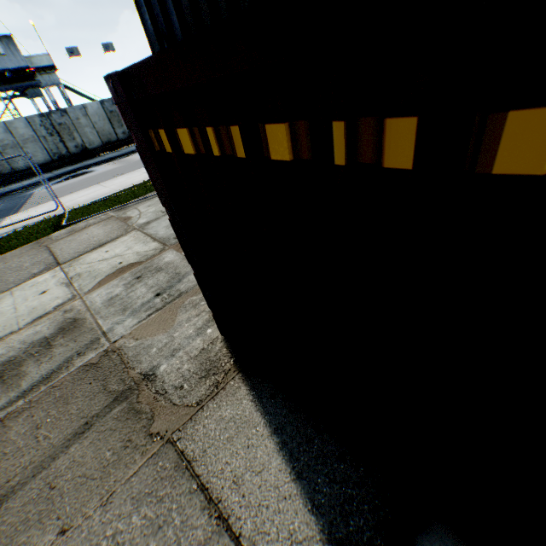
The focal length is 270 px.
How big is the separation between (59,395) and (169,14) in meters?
4.77

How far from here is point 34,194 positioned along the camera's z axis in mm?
15391

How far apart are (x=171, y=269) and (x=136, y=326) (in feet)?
5.03

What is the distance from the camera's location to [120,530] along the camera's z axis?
230 cm

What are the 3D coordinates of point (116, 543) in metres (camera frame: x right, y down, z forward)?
(-1.28, 2.21, 2.23)

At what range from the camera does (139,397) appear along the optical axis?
129 inches

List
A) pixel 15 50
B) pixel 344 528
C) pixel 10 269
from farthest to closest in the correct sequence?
pixel 15 50, pixel 10 269, pixel 344 528

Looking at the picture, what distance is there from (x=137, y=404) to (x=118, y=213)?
772cm

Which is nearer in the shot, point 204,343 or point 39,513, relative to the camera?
point 39,513

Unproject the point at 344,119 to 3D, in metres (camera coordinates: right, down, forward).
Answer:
(0.26, -0.56, 1.00)

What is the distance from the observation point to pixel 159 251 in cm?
630

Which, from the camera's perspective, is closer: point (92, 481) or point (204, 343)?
point (92, 481)

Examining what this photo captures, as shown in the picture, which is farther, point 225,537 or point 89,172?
point 89,172

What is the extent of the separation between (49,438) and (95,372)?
2.75 feet

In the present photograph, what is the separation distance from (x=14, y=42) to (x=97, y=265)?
24895 mm

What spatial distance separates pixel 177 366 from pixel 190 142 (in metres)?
2.80

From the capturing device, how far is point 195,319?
4.21 meters

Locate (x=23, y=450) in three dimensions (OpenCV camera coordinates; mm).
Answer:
(-2767, 1973, 3027)

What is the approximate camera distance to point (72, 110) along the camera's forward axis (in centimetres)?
1972

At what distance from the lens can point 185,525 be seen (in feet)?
7.36

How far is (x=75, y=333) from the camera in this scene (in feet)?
14.8

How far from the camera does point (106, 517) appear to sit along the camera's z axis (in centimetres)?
239

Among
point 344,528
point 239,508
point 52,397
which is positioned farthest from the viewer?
point 52,397
